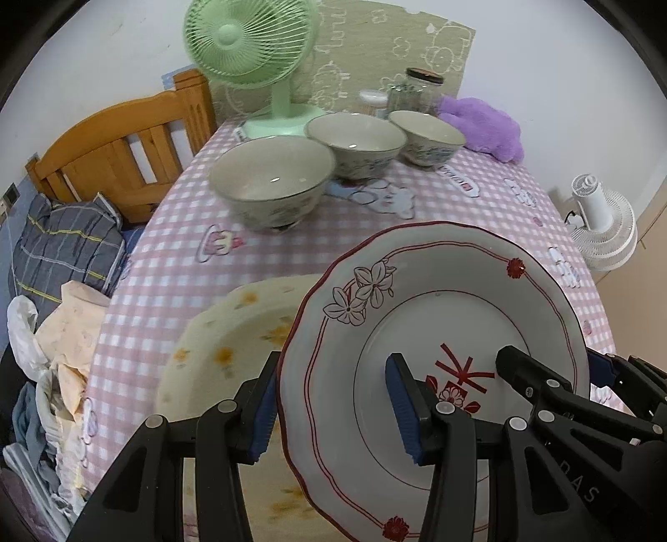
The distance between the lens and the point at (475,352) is 128 millimetres.
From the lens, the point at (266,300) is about 179 millimetres away.
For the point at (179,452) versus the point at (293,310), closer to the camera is the point at (179,452).
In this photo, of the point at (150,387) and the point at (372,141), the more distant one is the point at (372,141).
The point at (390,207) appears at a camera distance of 300 millimetres.
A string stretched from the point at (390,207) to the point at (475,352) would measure 221 millimetres.
